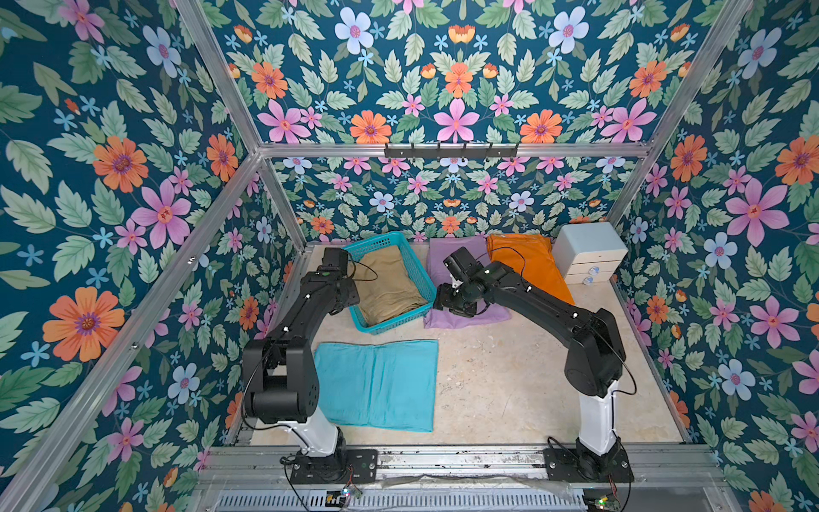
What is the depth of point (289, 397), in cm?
46.8
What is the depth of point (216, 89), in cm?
80.3
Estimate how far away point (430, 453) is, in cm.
78.0
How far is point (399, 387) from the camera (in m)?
0.862
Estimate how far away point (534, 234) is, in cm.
123.6
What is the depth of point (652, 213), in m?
0.978
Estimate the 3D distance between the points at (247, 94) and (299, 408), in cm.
83.5
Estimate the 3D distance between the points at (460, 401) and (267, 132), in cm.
95.6
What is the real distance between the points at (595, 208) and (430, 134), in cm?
66.3
